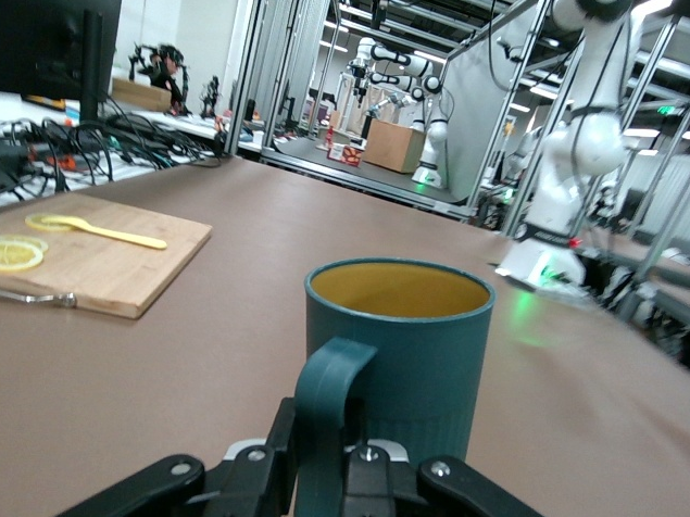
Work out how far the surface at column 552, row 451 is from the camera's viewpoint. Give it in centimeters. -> 42.6
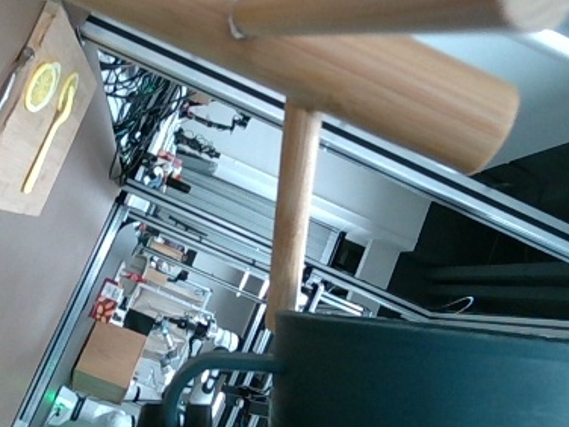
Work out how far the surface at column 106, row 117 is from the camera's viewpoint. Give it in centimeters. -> 121.2
